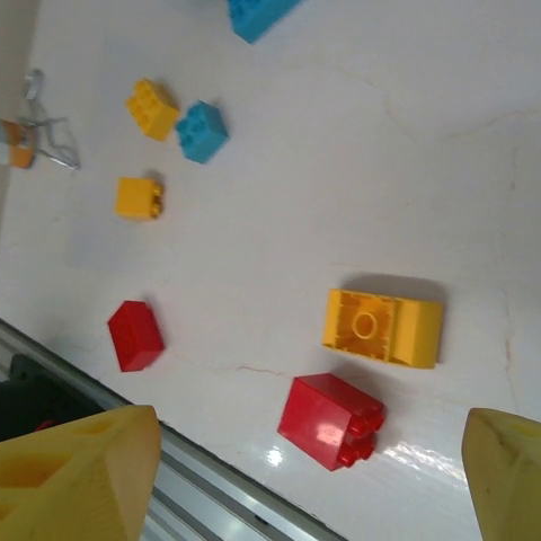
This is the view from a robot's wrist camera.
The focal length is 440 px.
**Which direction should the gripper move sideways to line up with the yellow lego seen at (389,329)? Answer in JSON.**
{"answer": "right"}

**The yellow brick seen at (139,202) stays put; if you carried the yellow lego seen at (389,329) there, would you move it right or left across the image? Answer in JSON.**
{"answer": "left"}

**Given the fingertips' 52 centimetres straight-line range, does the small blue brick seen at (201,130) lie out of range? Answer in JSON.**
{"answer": false}

